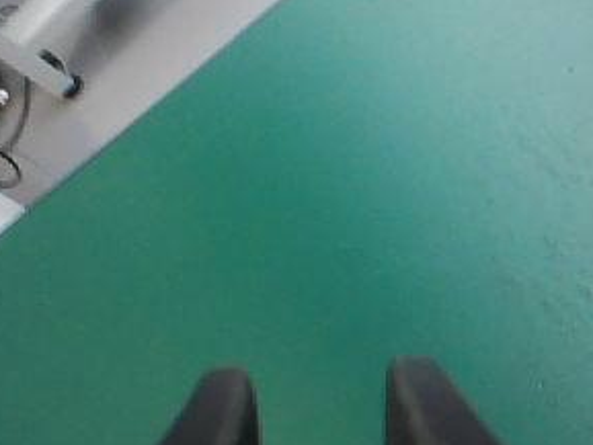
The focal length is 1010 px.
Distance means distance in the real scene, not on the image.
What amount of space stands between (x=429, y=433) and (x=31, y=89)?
7.117 ft

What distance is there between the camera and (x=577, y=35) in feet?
1.641

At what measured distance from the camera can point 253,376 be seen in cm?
51.9

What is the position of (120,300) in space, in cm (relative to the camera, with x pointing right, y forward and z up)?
(-10.3, 59.8, -4.5)

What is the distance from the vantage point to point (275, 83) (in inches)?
24.00

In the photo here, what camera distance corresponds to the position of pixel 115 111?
1981mm

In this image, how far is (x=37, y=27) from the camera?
79.65 inches

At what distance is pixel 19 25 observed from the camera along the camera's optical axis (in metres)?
2.051

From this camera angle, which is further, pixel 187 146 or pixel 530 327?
pixel 187 146

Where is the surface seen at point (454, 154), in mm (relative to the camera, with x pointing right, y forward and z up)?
(80, 510, 34)

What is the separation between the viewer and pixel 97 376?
581 millimetres

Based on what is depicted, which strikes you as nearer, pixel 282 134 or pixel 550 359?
pixel 550 359

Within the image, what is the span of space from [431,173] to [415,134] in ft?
0.093

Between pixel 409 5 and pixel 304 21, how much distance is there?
7.4cm

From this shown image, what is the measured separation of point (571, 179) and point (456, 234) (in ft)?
0.197

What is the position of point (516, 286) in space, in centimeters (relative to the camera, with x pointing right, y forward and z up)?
(9.9, 45.9, -2.9)

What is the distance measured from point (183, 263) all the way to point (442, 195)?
16.3cm

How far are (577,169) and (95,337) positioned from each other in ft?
0.958

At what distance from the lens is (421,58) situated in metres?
0.552

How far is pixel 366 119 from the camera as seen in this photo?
55.5 centimetres
